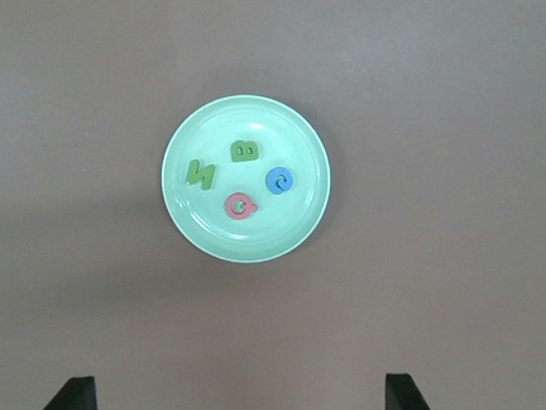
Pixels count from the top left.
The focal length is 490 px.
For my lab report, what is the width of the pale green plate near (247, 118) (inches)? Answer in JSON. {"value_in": 8}
